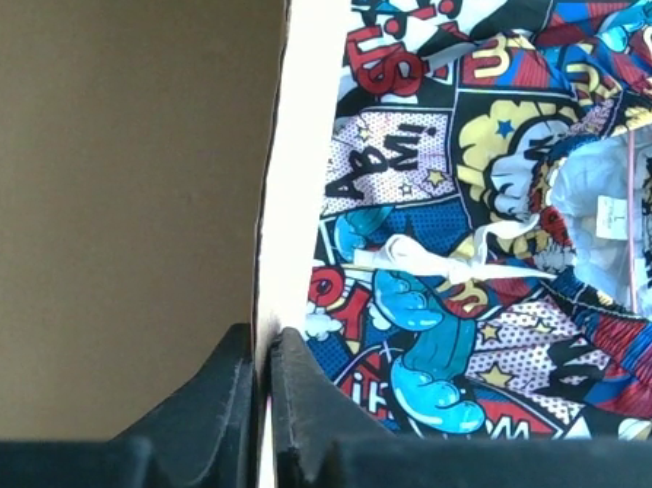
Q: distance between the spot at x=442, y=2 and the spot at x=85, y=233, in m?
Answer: 0.424 meters
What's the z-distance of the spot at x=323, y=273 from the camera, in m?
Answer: 0.549 meters
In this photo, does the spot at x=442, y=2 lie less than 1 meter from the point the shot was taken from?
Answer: yep
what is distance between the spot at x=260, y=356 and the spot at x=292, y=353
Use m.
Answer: 0.011 meters
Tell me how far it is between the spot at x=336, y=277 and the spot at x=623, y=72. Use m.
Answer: 0.277 meters
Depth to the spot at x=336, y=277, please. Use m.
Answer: 0.548 meters
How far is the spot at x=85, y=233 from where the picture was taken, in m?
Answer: 0.198 meters
